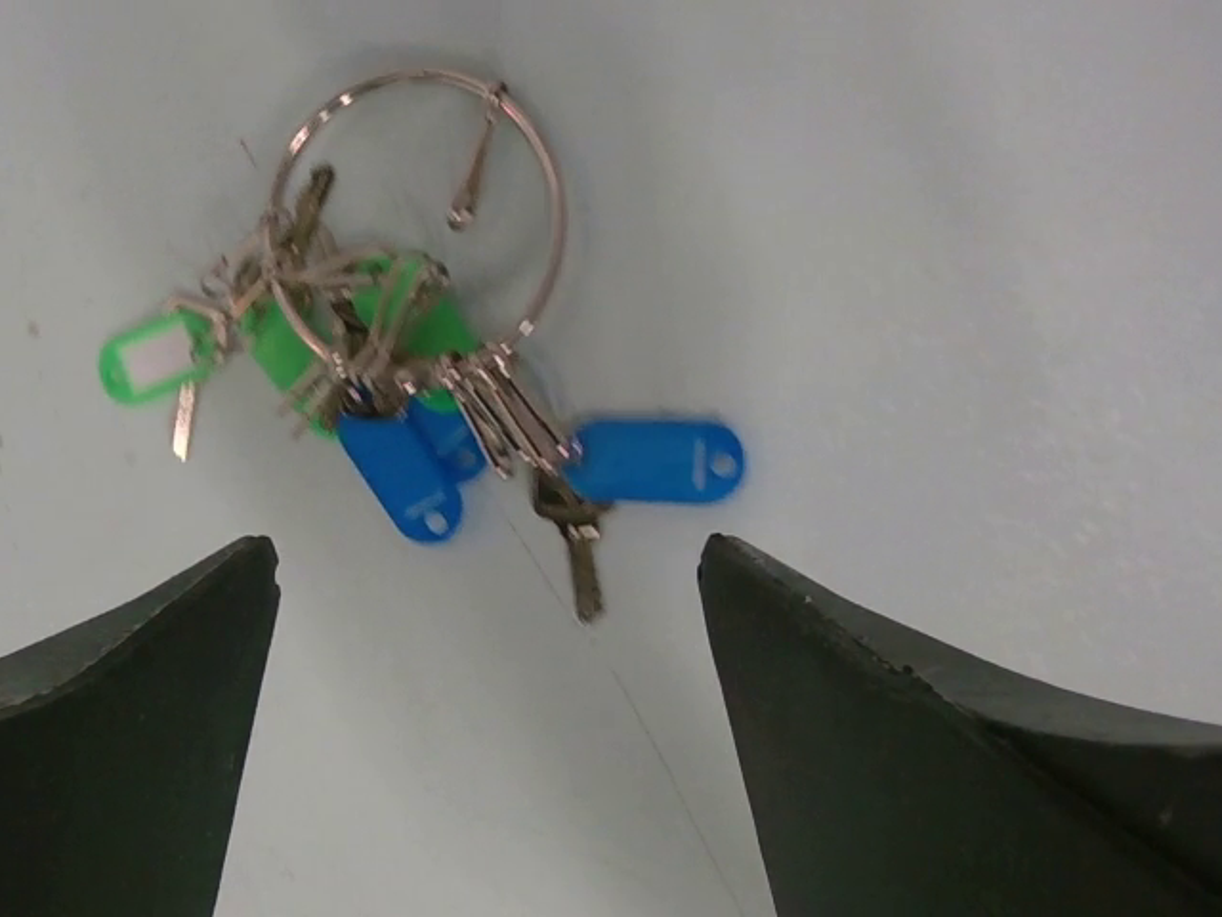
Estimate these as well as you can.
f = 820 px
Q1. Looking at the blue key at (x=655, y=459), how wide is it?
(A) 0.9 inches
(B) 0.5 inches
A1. A

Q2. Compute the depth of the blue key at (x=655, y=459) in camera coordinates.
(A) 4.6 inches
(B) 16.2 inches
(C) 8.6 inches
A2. C

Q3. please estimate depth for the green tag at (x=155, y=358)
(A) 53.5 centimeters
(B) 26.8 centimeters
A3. B

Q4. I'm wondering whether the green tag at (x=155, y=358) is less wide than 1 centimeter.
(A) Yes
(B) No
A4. B

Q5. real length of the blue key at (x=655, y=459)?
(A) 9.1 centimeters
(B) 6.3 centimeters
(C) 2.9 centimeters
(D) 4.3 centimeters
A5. D

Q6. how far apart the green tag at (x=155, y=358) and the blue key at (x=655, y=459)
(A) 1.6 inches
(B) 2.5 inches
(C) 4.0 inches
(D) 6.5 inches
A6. D

